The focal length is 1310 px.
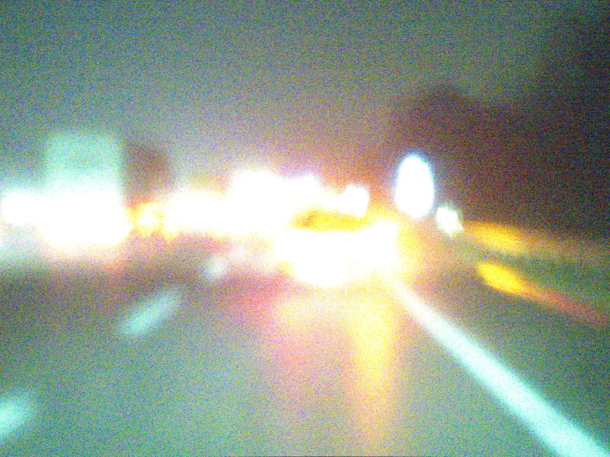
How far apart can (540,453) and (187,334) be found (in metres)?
7.71

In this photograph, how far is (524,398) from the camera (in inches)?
410

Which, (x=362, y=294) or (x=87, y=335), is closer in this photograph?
(x=87, y=335)

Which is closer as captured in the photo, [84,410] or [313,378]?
[84,410]

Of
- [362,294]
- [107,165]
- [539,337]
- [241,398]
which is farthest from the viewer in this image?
[107,165]

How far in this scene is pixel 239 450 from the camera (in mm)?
8151

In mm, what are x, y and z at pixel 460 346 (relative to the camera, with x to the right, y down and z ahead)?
(1726, 1304, 14461)

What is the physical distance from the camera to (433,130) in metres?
79.5

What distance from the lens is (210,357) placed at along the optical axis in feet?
42.4

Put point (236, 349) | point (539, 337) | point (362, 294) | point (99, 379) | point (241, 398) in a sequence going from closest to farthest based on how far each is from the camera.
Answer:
point (241, 398)
point (99, 379)
point (236, 349)
point (539, 337)
point (362, 294)

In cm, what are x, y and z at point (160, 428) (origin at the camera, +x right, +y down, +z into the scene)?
(-99, 135, 891)

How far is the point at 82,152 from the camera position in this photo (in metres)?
44.5

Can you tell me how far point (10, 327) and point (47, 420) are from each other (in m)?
7.20

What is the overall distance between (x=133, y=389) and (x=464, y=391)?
2.74 metres

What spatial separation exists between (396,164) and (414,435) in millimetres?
71351

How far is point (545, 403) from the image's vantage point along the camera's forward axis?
10.1 metres

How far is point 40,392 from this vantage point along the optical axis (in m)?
10.6

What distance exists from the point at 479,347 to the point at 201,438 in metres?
6.35

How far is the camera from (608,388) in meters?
11.0

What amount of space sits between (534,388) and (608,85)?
26.1ft

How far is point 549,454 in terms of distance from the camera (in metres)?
8.26

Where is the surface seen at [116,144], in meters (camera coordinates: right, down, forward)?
(-6.41, -2.83, 44.48)

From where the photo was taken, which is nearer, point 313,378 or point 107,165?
point 313,378
